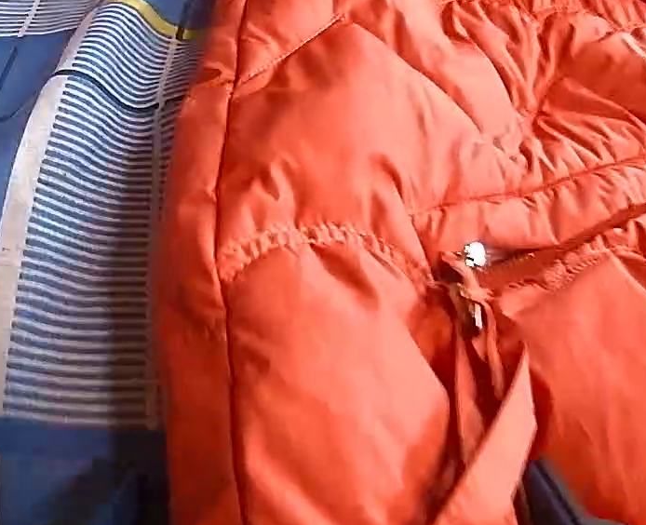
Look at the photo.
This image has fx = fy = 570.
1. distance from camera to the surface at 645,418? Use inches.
about 4.3in
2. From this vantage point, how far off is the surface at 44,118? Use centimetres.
about 15.1cm
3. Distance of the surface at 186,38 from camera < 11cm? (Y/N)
N
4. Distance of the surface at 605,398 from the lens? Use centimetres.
about 11.2cm
